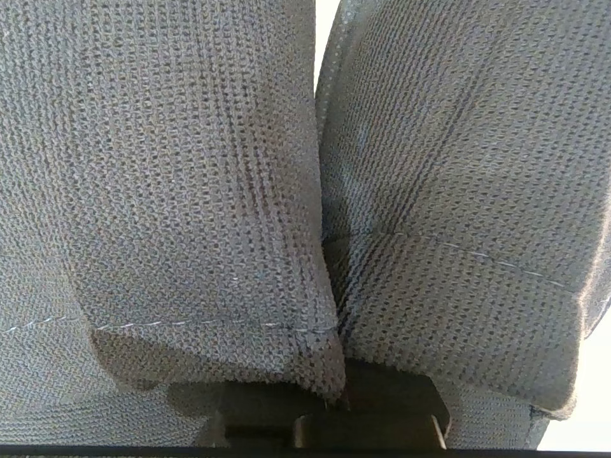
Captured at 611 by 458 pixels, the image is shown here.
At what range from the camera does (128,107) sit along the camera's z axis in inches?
2.66

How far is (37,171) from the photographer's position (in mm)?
69

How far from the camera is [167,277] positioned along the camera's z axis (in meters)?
0.075

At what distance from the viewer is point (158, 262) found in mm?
74

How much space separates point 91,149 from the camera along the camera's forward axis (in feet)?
0.225
